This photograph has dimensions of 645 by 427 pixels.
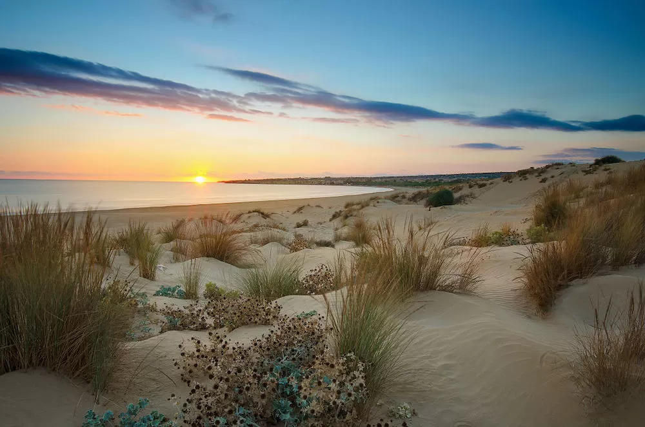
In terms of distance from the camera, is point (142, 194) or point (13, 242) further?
point (142, 194)

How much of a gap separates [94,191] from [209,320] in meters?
41.4

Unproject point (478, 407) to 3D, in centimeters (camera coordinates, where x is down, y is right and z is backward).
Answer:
(149, 120, -297)

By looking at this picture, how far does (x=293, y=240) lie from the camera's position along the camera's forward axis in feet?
40.4

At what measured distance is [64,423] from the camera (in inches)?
90.4

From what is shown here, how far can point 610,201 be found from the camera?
8641 millimetres

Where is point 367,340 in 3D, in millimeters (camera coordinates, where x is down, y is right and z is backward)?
(966, 347, -2943)

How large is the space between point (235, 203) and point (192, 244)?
22450 millimetres

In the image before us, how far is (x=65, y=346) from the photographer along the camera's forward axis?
259 centimetres

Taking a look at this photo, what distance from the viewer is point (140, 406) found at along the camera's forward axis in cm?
247

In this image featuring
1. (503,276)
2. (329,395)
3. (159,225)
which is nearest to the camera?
(329,395)

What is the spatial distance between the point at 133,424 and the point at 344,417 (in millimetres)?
1298

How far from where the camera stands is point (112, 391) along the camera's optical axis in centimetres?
270

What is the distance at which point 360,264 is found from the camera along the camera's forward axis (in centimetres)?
455

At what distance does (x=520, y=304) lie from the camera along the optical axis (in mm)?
5055

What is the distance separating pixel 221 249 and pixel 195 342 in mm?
5533

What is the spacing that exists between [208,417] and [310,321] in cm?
130

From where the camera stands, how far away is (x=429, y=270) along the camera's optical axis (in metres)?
5.20

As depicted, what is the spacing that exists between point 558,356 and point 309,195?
46363mm

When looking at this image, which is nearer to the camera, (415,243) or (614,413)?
(614,413)

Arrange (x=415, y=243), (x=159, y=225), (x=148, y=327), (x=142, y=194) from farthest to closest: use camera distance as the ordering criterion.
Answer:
(x=142, y=194) > (x=159, y=225) > (x=415, y=243) > (x=148, y=327)

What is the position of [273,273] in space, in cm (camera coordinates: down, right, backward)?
(95, -79, -618)

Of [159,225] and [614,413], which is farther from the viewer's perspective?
[159,225]
